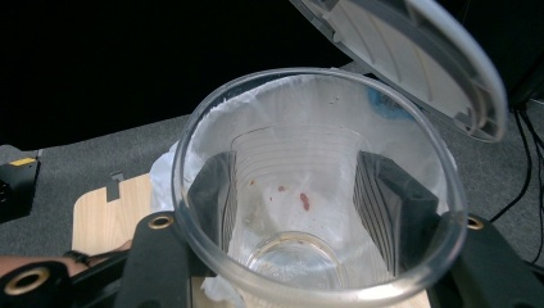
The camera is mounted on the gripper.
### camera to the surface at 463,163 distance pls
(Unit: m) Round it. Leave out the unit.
1.3

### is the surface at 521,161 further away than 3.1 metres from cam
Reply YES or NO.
NO

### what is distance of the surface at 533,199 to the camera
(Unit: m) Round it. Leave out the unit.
1.1

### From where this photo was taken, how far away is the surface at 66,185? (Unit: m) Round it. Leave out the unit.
1.2

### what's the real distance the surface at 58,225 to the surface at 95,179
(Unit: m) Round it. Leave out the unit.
0.2

